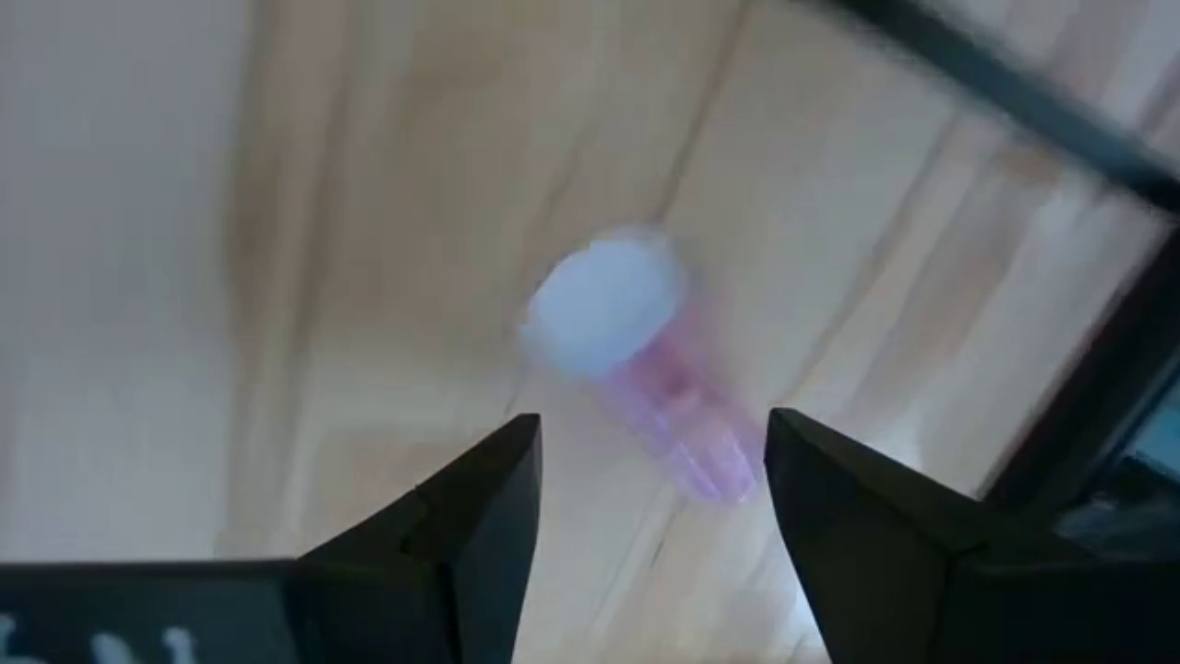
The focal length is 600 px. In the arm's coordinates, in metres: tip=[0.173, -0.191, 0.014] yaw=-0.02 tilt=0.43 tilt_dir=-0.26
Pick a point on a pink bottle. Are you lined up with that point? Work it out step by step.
Pink bottle: at (637, 360)
Spot straight below the gripper: (605, 378)
Offset right in the picture ≈ 0.008 m
Offset up in the picture ≈ 0.002 m
Picture right, in the arm's axes = (cos(yaw), sin(yaw)) = (cos(-0.02), sin(-0.02)) = (1.000, -0.020)
Picture up, in the arm's axes = (-sin(yaw), cos(yaw)) = (0.020, 1.000)
Move = offset right × picture right + offset up × picture up = 0.008 × (1.000, -0.020) + 0.002 × (0.020, 1.000) = (0.008, 0.002) m
Goal = tip + move = (0.173, -0.191) + (0.008, 0.002) = (0.181, -0.189) m
Distance to move = √(0.008² + 0.002²) = 0.008 m
Lined up (within 0.02 m)? 0.008 < 0.02, so yes
